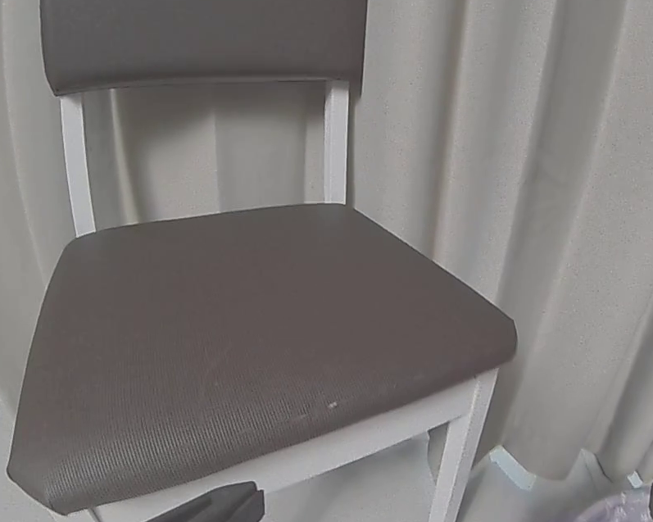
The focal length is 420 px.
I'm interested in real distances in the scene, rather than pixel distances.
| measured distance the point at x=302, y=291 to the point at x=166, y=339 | 122mm |
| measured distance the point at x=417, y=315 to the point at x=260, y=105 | 389mm |
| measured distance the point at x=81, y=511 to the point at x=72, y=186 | 379mm |
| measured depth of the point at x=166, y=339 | 324mm |
